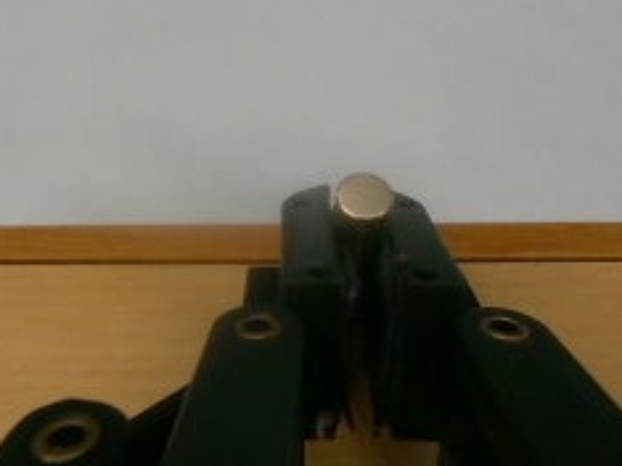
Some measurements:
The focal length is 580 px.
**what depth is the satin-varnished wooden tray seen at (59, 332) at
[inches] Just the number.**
3.6

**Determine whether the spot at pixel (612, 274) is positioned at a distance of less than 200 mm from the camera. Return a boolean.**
True

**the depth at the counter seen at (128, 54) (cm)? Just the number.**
18.7

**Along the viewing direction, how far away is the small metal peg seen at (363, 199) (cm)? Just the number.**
8.9

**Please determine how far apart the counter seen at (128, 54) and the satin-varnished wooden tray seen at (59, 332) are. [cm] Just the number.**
12.3

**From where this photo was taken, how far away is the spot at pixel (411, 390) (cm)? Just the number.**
7.8

